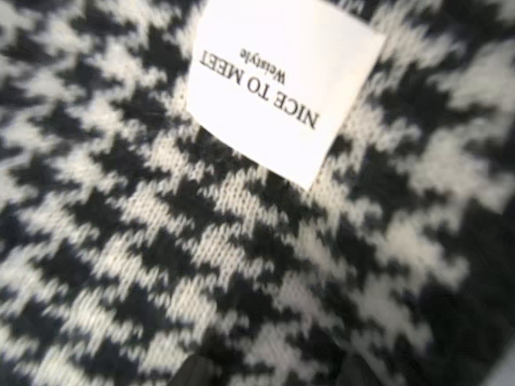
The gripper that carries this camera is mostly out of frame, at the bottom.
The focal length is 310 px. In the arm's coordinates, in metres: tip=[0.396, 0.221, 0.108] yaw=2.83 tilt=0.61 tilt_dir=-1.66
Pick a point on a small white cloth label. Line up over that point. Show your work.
Small white cloth label: at (282, 78)
Going straight down, the gripper lands at: (270, 379)
Offset right in the picture ≈ 0.006 m
Offset up in the picture ≈ 0.079 m
Picture right, in the arm's axes = (cos(yaw), sin(yaw)) = (cos(2.83), sin(2.83)) = (-0.952, 0.307)
Picture up, in the arm's axes = (-sin(yaw), cos(yaw)) = (-0.307, -0.952)
Move = offset right * picture right + offset up * picture up = 0.006 * (-0.952, 0.307) + 0.079 * (-0.307, -0.952) = (-0.030, -0.073) m
Goal = tip + move = (0.396, 0.221) + (-0.030, -0.073) = (0.366, 0.148) m
Distance to move = sqrt((-0.030)^2 + (-0.073)^2) = 0.079 m
Lined up already (within 0.02 m)? 0.079 >= 0.02, so no
